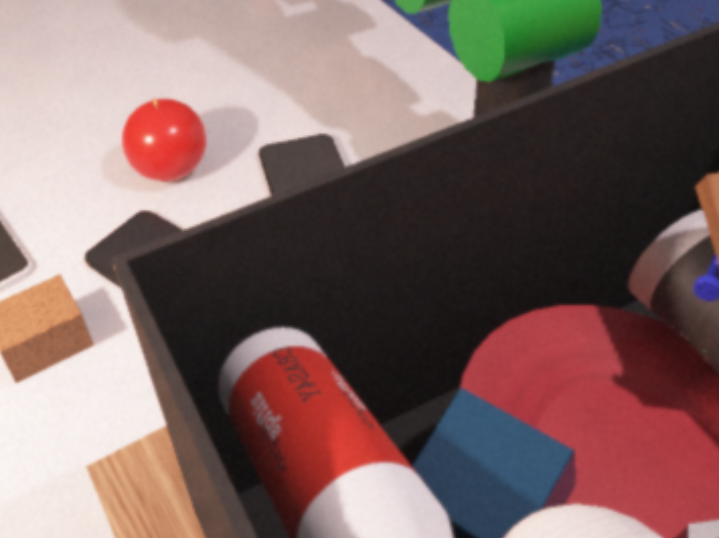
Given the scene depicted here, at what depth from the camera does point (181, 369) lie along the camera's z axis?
0.375 m

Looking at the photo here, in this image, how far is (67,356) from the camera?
54.7 cm

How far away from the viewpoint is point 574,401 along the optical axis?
0.419m

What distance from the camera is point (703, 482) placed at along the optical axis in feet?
1.326

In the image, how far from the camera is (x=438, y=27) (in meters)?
2.295

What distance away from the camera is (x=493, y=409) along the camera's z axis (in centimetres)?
31.9

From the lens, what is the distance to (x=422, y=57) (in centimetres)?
80.7

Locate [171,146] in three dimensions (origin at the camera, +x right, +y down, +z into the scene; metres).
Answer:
(-0.158, -0.102, 0.633)

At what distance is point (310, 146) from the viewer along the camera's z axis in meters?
0.697

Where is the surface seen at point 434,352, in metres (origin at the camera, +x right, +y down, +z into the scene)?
(0.043, 0.049, 0.487)

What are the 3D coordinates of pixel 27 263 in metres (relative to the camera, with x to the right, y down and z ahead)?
(-0.267, -0.003, 0.601)

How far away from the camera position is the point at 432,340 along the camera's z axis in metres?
0.476
